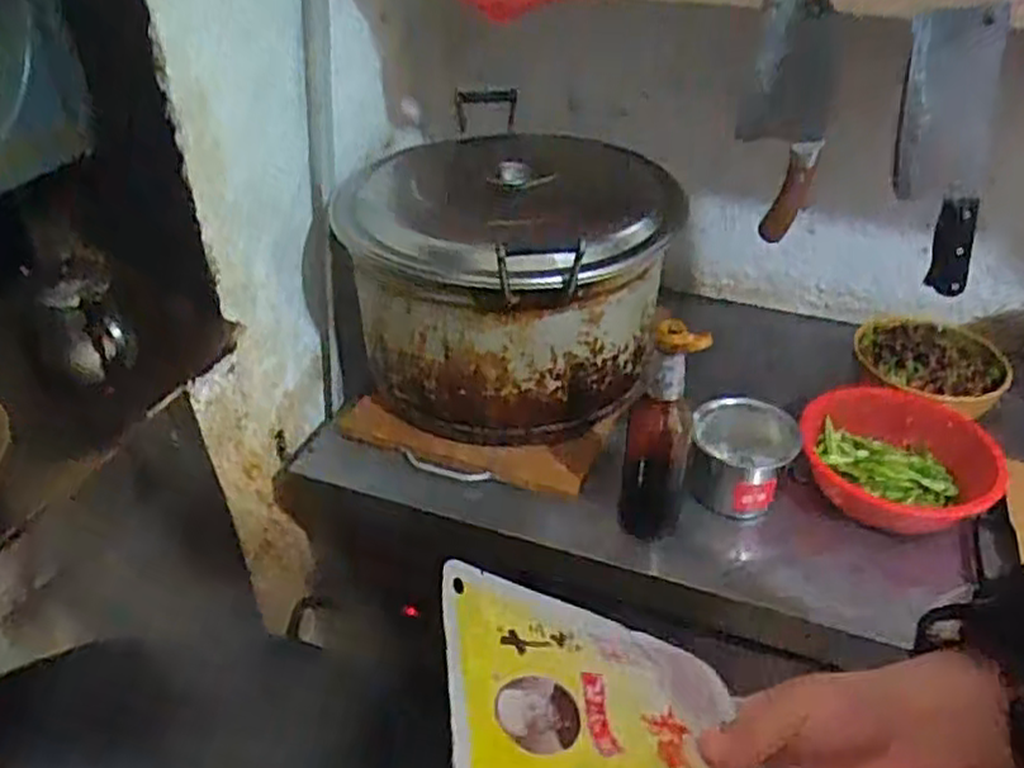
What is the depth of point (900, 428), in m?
0.874
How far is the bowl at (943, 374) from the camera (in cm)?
101.1
